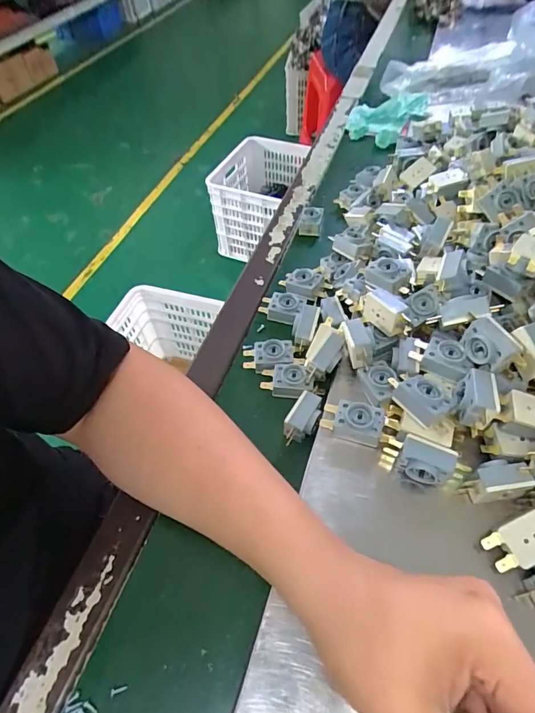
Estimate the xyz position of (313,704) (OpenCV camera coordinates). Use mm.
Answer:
(27, 199, 240)

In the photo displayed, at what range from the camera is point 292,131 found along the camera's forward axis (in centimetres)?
254.4

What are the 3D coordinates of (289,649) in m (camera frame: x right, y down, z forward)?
(0.013, 0.179, 0.255)

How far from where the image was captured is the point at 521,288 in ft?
1.155

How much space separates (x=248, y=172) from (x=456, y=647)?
1.873 m

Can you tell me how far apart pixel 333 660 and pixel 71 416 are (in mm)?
217

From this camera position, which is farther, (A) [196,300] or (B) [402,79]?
(A) [196,300]

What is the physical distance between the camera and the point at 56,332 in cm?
27.5

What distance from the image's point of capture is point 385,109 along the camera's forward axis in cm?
71.4

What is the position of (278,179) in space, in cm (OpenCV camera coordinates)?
(4.7, -74.3, 176.1)

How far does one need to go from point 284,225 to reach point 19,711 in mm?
518

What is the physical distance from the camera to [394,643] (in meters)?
0.197

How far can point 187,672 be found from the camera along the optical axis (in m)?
0.268

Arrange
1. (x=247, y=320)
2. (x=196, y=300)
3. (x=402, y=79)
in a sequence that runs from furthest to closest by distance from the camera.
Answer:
(x=196, y=300) → (x=402, y=79) → (x=247, y=320)

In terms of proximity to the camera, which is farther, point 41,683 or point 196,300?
point 196,300

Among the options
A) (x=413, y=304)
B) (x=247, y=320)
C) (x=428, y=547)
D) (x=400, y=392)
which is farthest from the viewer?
(x=247, y=320)

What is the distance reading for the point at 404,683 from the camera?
0.625ft

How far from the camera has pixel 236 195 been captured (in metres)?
1.519

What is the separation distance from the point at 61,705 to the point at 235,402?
23.5 cm

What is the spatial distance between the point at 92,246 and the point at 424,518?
185.9cm

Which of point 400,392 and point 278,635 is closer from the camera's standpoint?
point 278,635

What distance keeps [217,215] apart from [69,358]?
1.442 meters

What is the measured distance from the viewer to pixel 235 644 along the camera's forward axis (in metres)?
0.274
